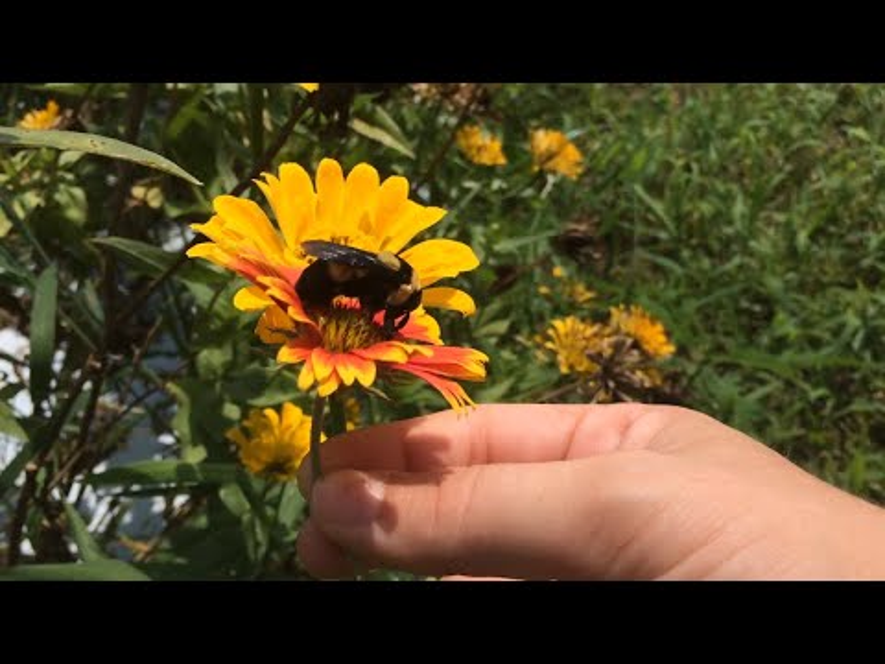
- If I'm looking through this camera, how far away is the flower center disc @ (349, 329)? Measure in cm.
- Roughly 31.3 centimeters.
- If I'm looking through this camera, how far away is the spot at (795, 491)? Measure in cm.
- Roughly 30.4 centimeters.
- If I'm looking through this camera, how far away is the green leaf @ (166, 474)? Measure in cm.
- Roughly 39.9 centimeters.
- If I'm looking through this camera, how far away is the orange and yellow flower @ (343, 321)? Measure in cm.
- Roughly 31.2 centimeters.
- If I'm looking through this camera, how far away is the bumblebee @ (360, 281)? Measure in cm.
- Roughly 30.7 centimeters.
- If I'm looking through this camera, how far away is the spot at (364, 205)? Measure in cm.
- Roughly 32.8 centimeters.
